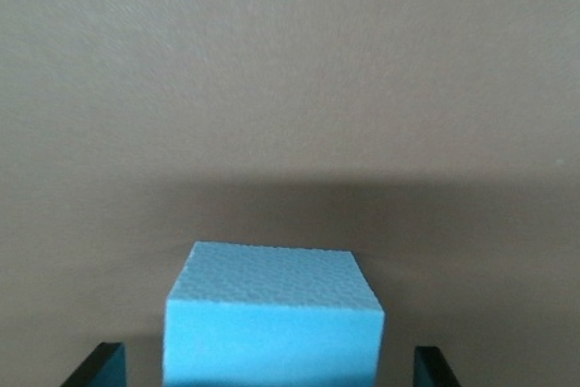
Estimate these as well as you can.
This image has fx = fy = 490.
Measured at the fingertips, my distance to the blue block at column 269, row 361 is 1.4 in.
